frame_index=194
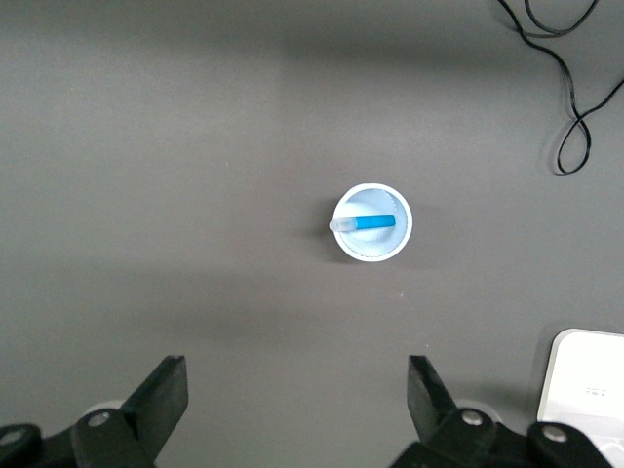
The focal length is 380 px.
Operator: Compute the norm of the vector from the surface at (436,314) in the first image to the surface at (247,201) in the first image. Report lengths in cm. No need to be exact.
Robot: 32
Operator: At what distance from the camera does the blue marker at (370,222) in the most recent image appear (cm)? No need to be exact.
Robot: 48
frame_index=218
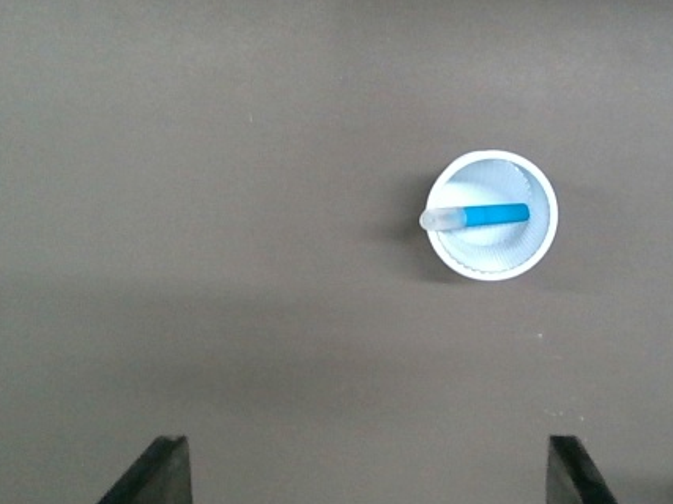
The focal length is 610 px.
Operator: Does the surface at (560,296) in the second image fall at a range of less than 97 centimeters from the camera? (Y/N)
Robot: Y
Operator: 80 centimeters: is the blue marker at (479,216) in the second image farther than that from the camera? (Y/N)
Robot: N
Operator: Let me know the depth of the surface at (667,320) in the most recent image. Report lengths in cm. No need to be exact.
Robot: 50
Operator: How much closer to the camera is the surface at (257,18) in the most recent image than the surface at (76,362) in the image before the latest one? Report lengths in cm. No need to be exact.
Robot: 8
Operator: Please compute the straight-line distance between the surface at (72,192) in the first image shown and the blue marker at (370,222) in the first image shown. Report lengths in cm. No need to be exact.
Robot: 43
